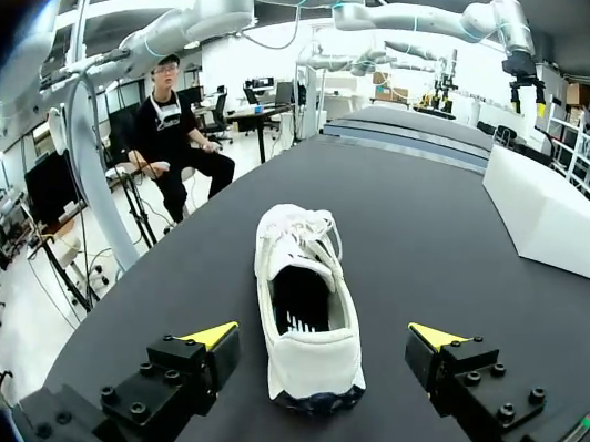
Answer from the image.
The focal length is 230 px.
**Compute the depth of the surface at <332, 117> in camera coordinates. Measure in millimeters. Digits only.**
4167

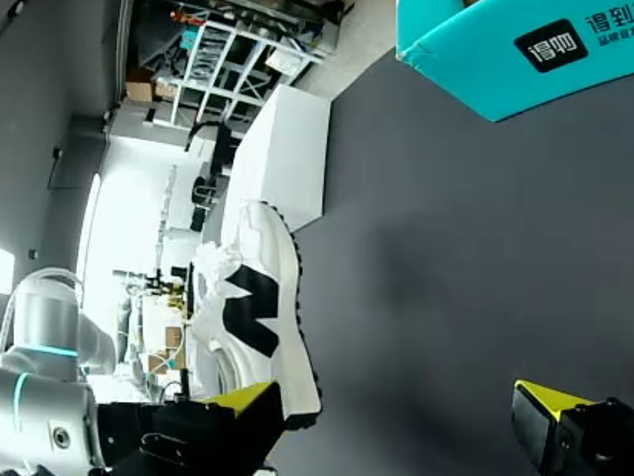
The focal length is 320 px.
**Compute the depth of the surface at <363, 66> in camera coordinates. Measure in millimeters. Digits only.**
2353

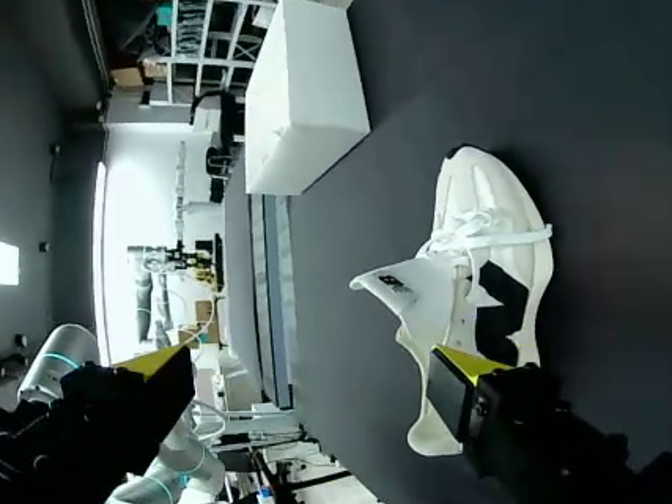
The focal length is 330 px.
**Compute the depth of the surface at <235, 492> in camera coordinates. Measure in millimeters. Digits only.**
4087

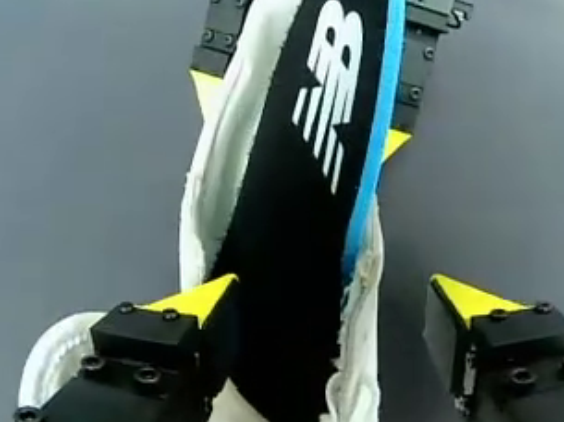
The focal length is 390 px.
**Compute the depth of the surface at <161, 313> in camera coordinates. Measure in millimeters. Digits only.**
91

